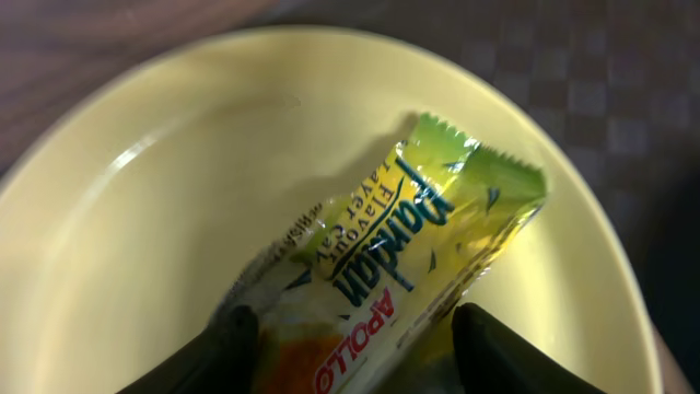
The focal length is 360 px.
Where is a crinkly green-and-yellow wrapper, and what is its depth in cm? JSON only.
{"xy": [377, 257], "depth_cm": 9.7}
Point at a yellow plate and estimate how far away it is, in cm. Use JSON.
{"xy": [244, 129], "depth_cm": 12.1}
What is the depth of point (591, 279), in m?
0.087
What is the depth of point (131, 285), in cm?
11.3
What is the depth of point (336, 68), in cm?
11.2
